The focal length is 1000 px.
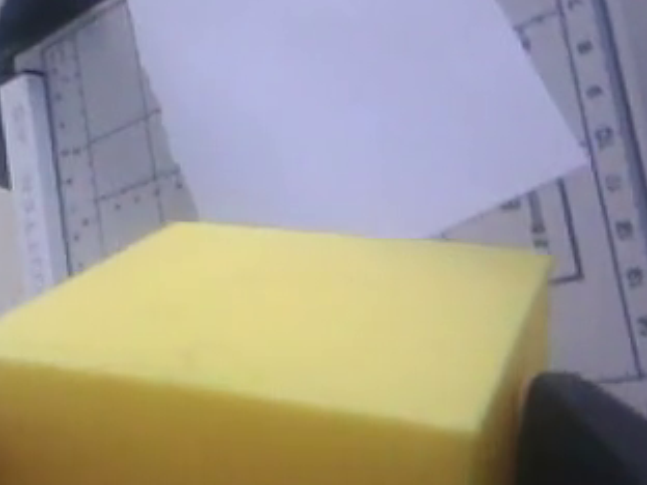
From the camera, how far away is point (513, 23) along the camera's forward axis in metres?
0.242

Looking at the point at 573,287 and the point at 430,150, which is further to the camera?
the point at 430,150

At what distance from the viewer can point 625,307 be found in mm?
223

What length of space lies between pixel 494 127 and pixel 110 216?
143mm

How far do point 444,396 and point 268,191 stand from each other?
190 millimetres

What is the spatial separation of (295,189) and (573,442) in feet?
0.590

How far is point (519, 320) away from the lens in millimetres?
126

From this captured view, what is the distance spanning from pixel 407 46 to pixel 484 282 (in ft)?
0.426

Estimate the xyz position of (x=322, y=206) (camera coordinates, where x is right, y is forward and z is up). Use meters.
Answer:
(0.000, 0.275, 0.010)

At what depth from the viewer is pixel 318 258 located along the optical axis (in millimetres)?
151

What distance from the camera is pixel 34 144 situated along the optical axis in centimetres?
34.6

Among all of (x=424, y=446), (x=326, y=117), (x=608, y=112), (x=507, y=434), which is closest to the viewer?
(x=424, y=446)

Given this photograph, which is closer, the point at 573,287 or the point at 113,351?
the point at 113,351

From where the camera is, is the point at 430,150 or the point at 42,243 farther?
the point at 42,243

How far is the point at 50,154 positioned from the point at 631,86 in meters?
0.205

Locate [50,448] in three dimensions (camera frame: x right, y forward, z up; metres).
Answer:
(-0.030, 0.107, -0.023)

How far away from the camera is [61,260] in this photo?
13.51 inches

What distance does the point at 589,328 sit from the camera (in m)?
0.227

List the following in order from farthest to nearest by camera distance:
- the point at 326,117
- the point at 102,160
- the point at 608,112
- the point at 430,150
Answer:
the point at 102,160 > the point at 326,117 > the point at 430,150 > the point at 608,112

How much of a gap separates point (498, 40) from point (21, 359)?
167 millimetres

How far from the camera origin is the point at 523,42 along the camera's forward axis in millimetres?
240

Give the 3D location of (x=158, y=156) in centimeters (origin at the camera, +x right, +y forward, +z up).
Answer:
(-5.3, 31.8, 2.8)

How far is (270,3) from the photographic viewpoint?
289 mm
